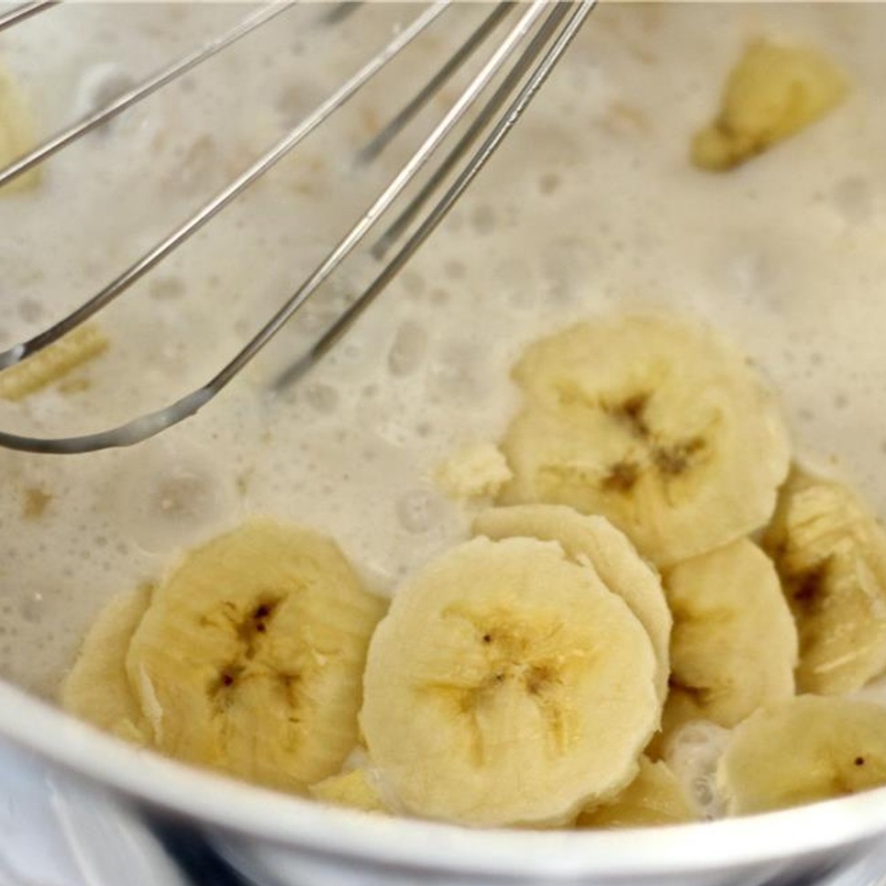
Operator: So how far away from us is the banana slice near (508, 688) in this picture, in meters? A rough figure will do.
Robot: 0.26 meters
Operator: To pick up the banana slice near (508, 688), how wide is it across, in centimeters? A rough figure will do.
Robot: 3 centimeters
